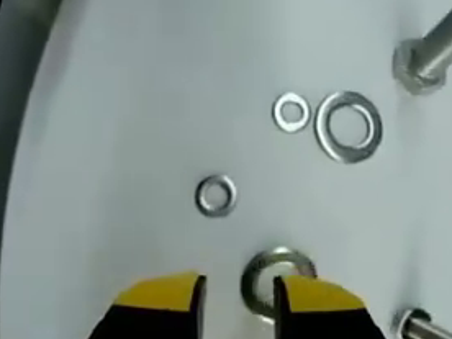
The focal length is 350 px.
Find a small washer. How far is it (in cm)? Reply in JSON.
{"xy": [218, 182], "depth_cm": 15.9}
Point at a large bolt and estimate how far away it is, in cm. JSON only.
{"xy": [421, 61], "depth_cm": 15.3}
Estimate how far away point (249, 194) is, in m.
0.158
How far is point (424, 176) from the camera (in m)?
0.158
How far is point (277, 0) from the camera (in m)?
0.185
